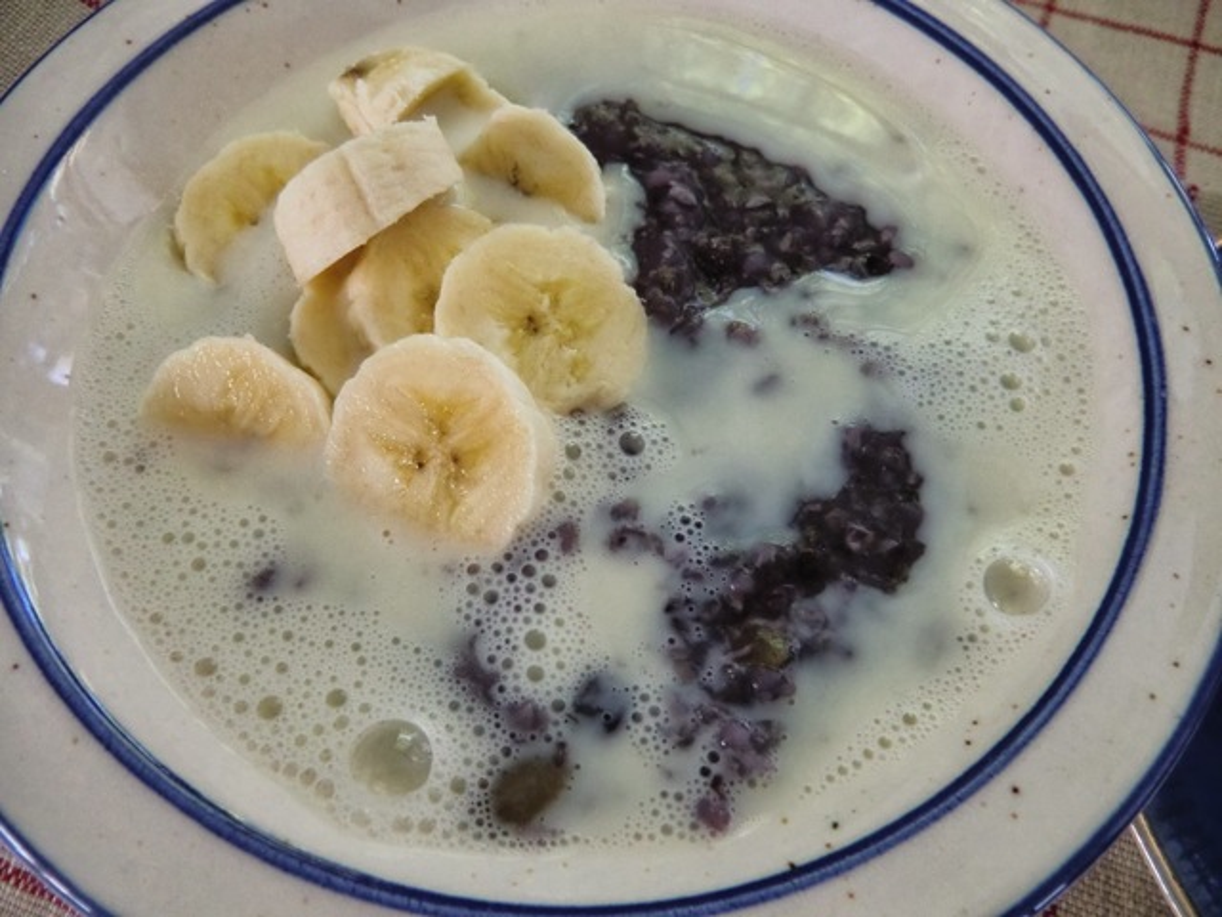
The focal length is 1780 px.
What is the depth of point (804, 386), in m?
0.273
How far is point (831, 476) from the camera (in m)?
0.264
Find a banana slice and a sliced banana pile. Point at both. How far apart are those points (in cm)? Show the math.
Banana slice: at (442, 442), depth ~ 25.2 cm
Sliced banana pile: at (415, 297), depth ~ 26.6 cm
Gap in the image plane ~ 2.2 cm
Depth gap = 26.6 - 25.2 = 1.4 cm
Total distance = sqrt(gap in the image plane**2 + depth gap**2) = sqrt(2.2**2 + 1.4**2) = 2.6 cm
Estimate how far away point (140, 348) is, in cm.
27.0
